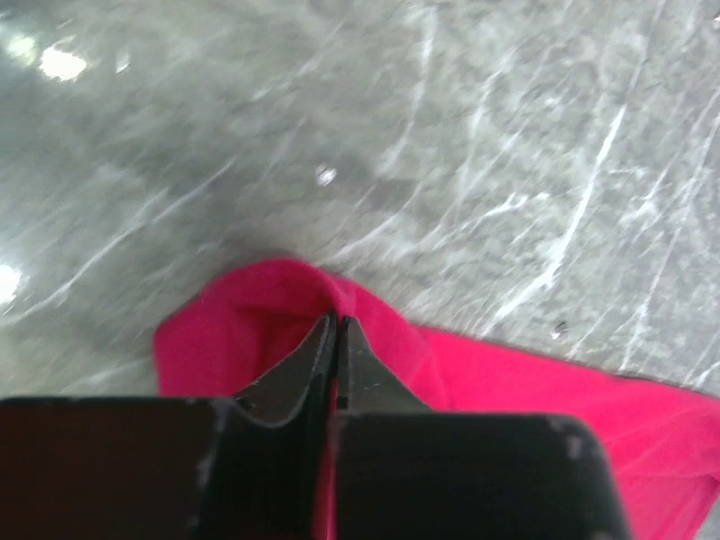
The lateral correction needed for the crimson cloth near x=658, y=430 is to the right.
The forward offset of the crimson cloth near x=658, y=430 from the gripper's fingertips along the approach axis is 5.3 cm.
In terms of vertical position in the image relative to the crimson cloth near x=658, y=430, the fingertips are further up.
